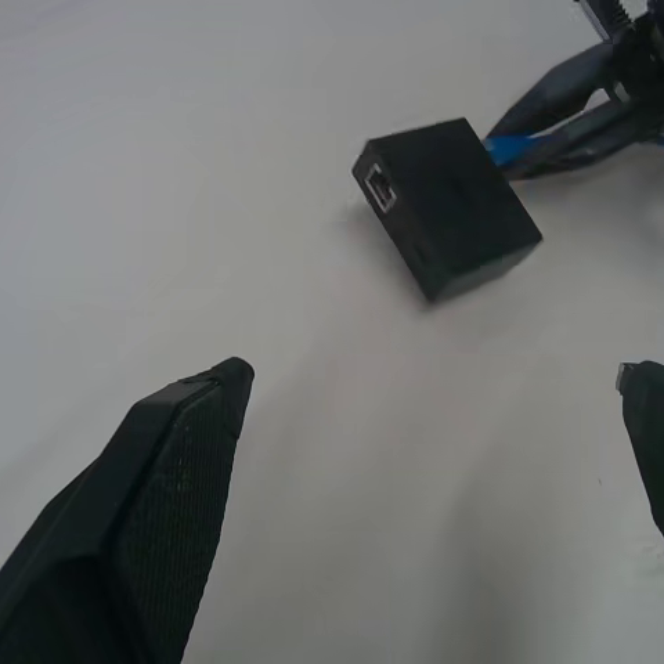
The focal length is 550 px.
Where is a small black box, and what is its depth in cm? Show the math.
Pixel: (451, 213)
Edges: (403, 133), (491, 279)
Span in pixels = √((491 − 403)² + (279 − 133)²) = 170 px
Real span ≈ 6.0 cm
Depth = focal length × real span / span in pixels = 550 × 6.0 / 170 = 19.4 cm
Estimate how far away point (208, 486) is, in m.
0.082
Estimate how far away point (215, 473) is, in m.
0.085
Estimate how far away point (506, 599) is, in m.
0.140
